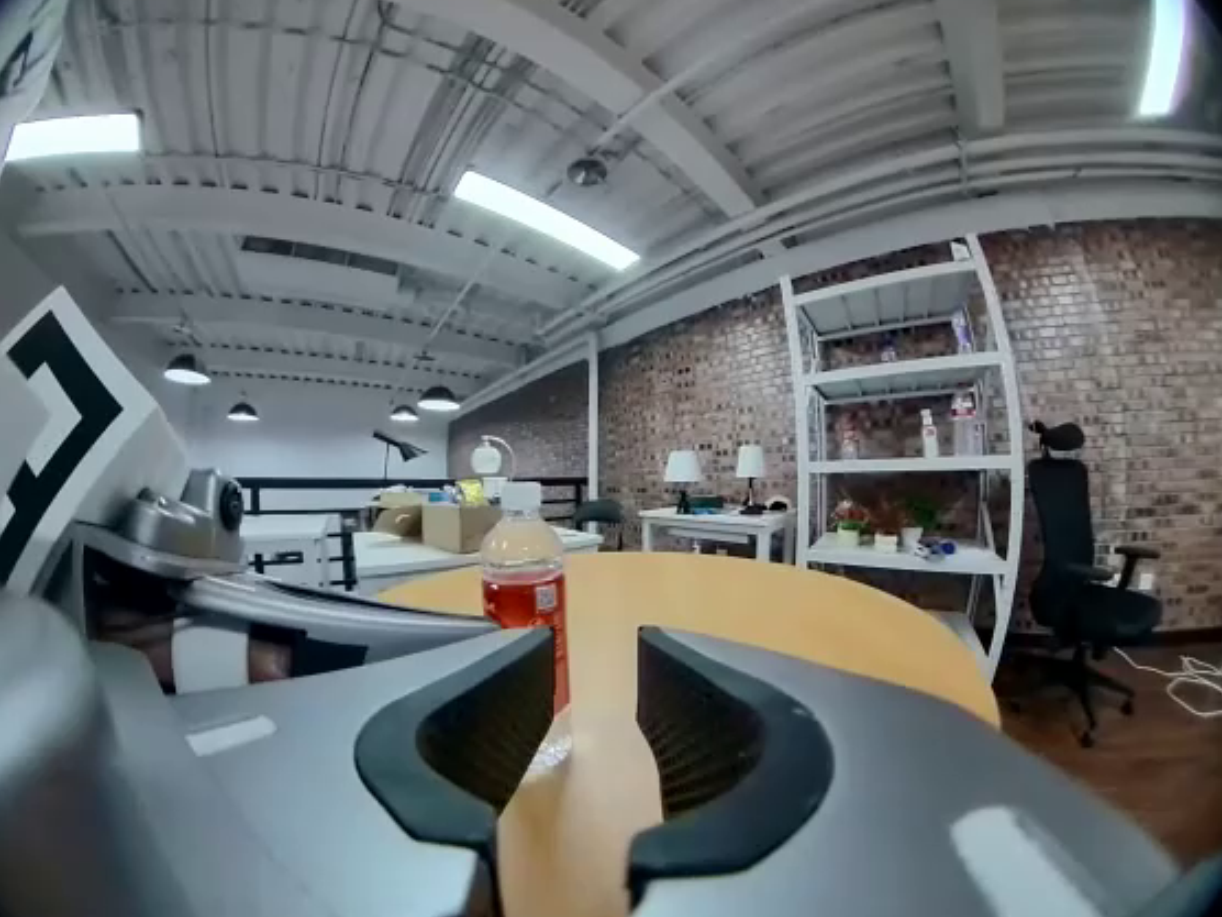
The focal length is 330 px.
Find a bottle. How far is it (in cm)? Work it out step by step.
Pixel: (524, 555)
Edges: (483, 601), (565, 596)
Apparent size = √((565 - 483)² + (601 - 596)²) = 82 px
True size ≈ 5.6 cm
Depth = focal length · true size / apparent size = 330 · 5.6 / 82 = 22.5 cm
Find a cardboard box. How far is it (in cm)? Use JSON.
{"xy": [453, 528], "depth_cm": 89.2}
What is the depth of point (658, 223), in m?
2.292
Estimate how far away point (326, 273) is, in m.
1.984
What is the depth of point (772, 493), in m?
2.118
